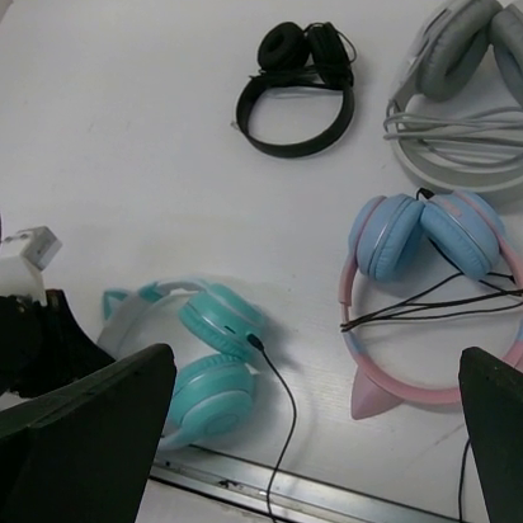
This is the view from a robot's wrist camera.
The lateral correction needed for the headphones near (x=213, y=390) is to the left.
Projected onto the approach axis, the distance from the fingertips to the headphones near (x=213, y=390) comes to 13.7 cm.
